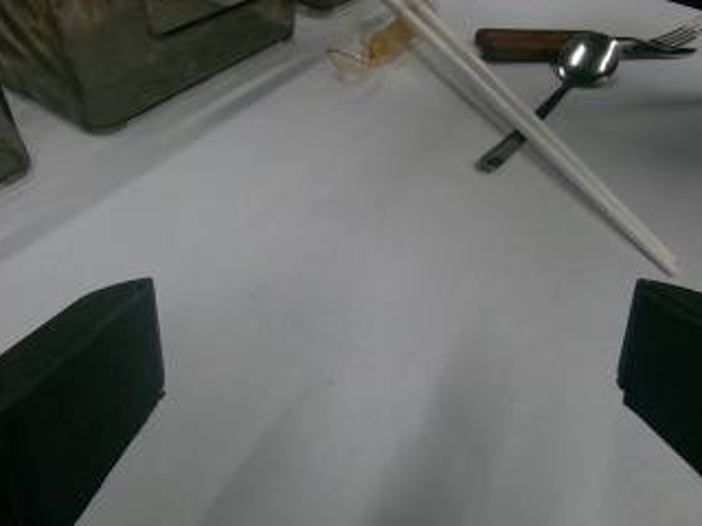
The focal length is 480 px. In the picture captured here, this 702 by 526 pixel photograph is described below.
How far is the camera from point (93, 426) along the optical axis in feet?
0.223

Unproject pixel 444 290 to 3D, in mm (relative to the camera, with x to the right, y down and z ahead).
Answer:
(34, 10, 172)

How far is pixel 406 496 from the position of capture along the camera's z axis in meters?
0.123

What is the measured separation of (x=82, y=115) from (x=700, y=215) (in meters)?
0.284

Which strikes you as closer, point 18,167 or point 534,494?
point 534,494

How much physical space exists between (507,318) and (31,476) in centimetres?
14.5

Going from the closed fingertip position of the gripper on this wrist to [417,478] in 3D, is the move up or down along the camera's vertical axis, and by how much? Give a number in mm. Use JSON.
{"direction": "down", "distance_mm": 51}

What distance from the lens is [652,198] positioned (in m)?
0.231

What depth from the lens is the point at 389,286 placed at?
0.169m

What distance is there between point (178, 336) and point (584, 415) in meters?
0.127

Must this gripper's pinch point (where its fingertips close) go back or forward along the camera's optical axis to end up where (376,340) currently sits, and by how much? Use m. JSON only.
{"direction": "forward", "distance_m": 0.041}

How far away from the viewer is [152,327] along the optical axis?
3.21 inches

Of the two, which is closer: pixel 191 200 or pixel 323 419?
pixel 323 419

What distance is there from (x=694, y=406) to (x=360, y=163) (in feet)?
0.551

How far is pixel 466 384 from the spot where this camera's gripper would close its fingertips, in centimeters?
5.4

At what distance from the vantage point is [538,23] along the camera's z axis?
0.369 metres

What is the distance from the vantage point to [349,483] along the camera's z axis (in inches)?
4.84

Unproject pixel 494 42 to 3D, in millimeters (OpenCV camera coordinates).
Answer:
(91, -140, 300)

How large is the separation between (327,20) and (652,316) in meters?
0.302

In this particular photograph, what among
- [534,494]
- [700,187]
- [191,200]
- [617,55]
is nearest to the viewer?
[534,494]

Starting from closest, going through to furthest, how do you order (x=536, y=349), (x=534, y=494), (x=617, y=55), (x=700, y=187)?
(x=534, y=494) < (x=536, y=349) < (x=700, y=187) < (x=617, y=55)

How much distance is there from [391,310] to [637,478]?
86 millimetres

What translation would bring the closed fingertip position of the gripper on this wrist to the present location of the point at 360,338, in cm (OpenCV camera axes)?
(-0.6, 1.8, 4.0)

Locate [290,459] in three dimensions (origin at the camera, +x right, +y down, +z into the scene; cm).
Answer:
(-1.6, 5.2, 12.5)

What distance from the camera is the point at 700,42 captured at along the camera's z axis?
0.396 meters

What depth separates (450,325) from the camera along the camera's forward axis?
0.162 m

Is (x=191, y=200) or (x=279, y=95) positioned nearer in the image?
(x=191, y=200)
